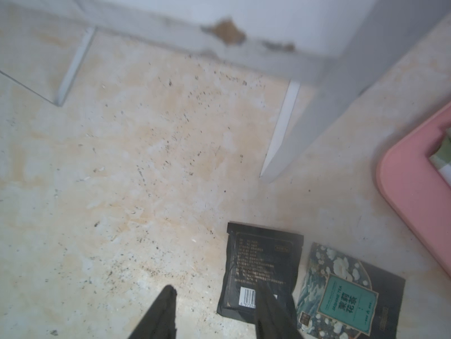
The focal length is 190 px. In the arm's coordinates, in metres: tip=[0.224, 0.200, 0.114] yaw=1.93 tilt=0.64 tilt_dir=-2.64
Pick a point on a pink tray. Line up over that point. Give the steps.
Pink tray: at (418, 205)
Where the gripper would land: (227, 251)
Gap right in the picture ≈ 0.183 m
Gap up in the picture ≈ 0.044 m
Picture right, in the arm's axes = (cos(yaw), sin(yaw)) = (cos(1.93), sin(1.93)) = (-0.352, 0.936)
Picture up, in the arm's axes = (-sin(yaw), cos(yaw)) = (-0.936, -0.352)
Move = gap right * picture right + gap up * picture up = 0.183 * (-0.352, 0.936) + 0.044 * (-0.936, -0.352) = (-0.106, 0.156) m
Target = tip + move = (0.224, 0.200) + (-0.106, 0.156) = (0.118, 0.356) m
Distance to move = sqrt((-0.106)^2 + 0.156^2) = 0.189 m
Already lined up (within 0.02 m)? 0.189 >= 0.02, so no
